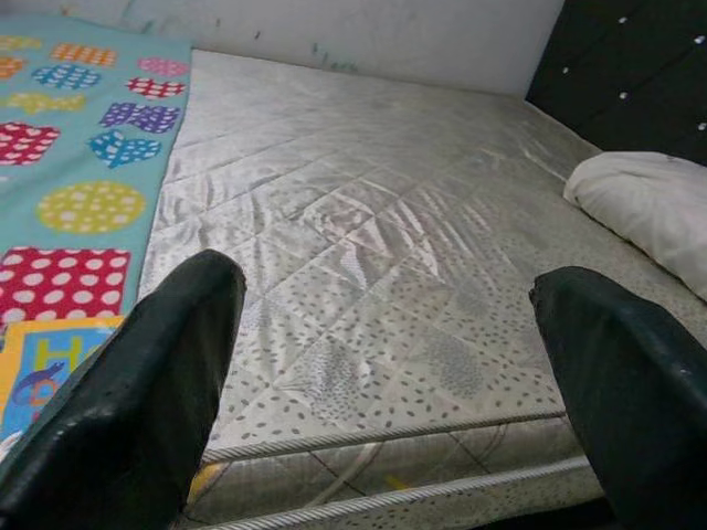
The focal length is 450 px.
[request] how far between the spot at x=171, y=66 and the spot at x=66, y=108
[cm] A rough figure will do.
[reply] About 40 cm
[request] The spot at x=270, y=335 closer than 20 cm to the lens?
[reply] No
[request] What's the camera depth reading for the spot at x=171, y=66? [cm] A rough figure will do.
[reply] About 120 cm
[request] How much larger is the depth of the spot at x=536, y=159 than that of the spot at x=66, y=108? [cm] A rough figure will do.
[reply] About 40 cm
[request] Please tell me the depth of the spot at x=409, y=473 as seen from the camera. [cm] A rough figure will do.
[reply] About 46 cm
